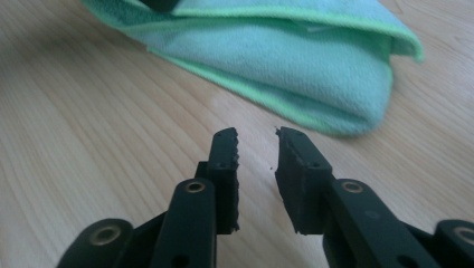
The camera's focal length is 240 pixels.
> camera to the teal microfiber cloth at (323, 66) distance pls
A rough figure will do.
Around 13 cm.
